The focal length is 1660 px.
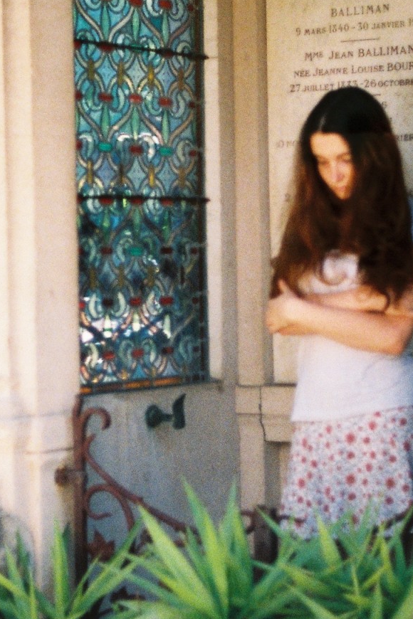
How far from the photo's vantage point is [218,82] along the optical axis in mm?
6493

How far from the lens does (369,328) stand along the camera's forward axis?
17.2 feet

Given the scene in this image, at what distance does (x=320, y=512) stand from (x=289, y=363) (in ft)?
3.89

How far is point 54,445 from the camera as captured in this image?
561 cm

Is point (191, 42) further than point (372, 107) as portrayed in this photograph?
Yes

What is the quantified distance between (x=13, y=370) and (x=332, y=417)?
1082 millimetres

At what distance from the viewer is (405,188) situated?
5.32 meters

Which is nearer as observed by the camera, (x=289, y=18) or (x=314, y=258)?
(x=314, y=258)

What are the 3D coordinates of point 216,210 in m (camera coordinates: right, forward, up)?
(0.04, 6.51, 0.39)

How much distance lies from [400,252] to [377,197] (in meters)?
0.19

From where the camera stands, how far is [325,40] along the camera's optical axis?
20.6 ft

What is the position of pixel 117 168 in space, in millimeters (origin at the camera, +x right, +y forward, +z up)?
(-329, 6158, 525)

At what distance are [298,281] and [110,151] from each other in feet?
3.45

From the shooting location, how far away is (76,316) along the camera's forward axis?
5784 mm

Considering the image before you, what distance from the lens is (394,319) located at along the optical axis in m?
5.23

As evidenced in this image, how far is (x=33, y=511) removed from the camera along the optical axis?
5.55 meters

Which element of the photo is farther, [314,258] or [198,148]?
[198,148]

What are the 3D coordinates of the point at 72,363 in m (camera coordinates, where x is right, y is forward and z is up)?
(-0.46, 5.76, -0.19)

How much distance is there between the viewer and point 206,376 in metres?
6.54

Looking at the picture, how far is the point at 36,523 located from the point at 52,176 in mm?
1173

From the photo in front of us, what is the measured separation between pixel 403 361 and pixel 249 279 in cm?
126
